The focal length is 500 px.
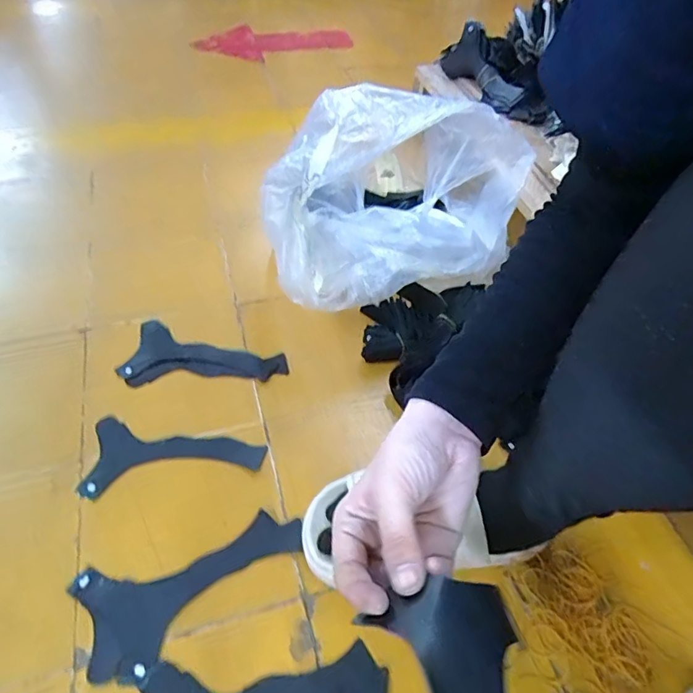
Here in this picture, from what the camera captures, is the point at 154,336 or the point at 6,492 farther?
the point at 154,336

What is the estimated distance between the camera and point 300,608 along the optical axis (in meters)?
0.461

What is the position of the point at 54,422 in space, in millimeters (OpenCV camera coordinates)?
(-333, 87, 564)

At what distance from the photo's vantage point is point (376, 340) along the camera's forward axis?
2.131 feet

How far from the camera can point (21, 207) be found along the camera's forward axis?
0.878 meters

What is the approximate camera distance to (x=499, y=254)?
2.260 ft

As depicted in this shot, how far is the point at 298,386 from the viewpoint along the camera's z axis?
2.048 feet

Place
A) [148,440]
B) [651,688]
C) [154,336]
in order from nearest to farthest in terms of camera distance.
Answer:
[651,688], [148,440], [154,336]

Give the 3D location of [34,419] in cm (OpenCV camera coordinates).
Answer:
(-35.5, 8.3, 56.4)

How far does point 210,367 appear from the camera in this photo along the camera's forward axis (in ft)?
2.062

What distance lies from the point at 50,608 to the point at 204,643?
0.484 ft

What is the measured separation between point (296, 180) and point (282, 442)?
31.1 cm

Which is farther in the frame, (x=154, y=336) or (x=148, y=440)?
(x=154, y=336)

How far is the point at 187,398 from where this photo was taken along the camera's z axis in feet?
1.964

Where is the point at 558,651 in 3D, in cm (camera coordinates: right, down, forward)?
(19.2, 27.6, 44.9)

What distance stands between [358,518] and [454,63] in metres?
0.946

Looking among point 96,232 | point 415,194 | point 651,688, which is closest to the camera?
point 651,688

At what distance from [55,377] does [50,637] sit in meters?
0.290

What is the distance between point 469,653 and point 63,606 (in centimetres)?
40.2

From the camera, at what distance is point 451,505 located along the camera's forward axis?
0.294m

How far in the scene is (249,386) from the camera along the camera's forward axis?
2.006ft

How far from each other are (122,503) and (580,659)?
0.464 meters
